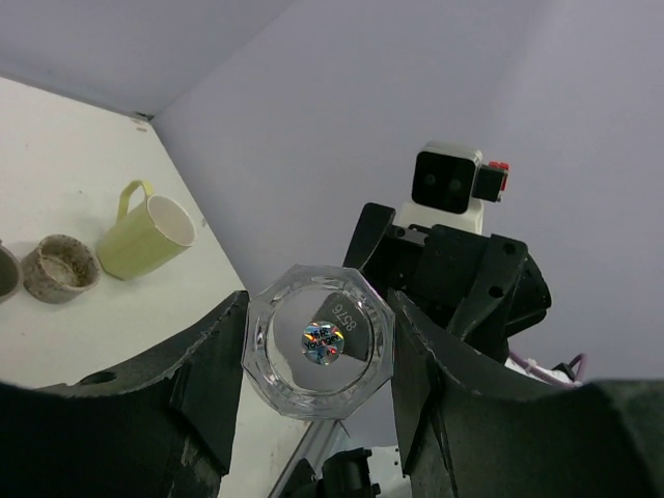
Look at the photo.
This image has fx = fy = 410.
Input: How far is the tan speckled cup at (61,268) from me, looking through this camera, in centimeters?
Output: 47.0 centimeters
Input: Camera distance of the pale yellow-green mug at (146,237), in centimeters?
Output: 50.7 centimeters
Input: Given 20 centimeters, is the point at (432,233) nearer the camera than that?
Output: no
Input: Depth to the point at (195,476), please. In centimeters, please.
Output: 9.1 centimeters
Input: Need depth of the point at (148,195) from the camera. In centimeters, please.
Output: 51.6 centimeters
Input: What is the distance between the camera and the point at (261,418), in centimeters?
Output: 65.4 centimeters
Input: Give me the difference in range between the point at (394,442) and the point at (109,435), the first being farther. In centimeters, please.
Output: 80.4 centimeters
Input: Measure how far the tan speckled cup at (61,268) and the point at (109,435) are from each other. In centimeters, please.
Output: 50.8 centimeters
